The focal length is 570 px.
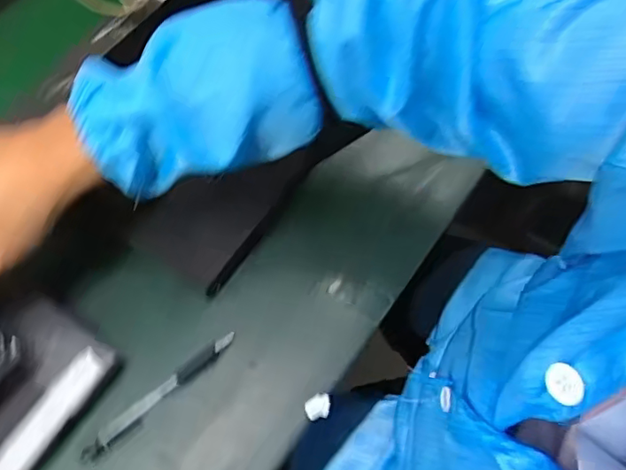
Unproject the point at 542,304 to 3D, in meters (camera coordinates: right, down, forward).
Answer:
(0.155, 0.047, 0.402)

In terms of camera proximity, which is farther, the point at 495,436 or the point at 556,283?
the point at 556,283

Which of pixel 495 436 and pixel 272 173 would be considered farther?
pixel 272 173

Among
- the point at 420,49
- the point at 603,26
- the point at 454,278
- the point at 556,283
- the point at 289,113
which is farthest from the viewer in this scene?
the point at 454,278

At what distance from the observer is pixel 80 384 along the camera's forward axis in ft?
1.331

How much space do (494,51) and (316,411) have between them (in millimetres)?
274

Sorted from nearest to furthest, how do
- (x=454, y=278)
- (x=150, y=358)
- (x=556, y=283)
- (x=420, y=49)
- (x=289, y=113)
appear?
(x=420, y=49)
(x=289, y=113)
(x=556, y=283)
(x=150, y=358)
(x=454, y=278)

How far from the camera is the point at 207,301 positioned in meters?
0.463

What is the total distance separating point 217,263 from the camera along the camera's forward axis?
462 mm

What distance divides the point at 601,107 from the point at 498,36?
6.4 cm

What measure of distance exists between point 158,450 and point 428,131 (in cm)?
29.7

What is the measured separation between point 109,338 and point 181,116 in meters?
0.210

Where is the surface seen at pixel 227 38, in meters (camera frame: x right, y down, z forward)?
(-0.054, -0.124, 0.353)

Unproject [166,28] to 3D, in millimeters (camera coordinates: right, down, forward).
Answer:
(-95, -134, 359)

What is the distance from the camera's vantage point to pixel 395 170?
0.552 m

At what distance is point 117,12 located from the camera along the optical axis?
549 millimetres

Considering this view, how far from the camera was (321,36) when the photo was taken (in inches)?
13.66

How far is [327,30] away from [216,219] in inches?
7.05

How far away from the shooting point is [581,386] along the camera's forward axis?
0.280 meters

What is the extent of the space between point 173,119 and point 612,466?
0.295 m

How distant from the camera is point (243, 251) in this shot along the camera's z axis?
46.2 centimetres

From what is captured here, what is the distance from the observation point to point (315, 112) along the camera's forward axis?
37.5 centimetres

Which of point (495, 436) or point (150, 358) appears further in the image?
point (150, 358)
